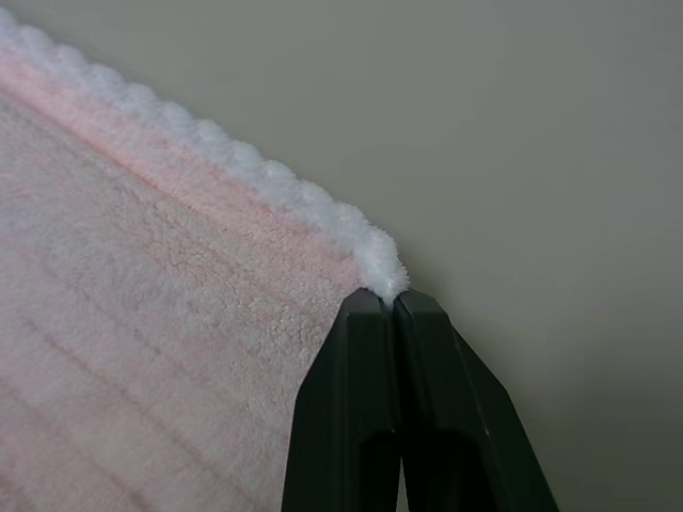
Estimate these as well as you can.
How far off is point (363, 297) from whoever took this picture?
It's 0.082m away.

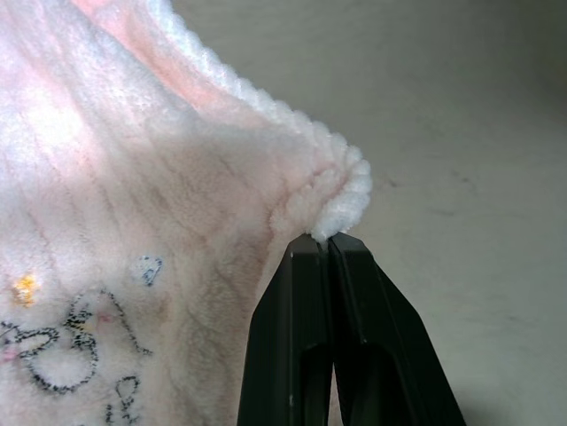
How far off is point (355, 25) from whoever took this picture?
It's 0.190m away.

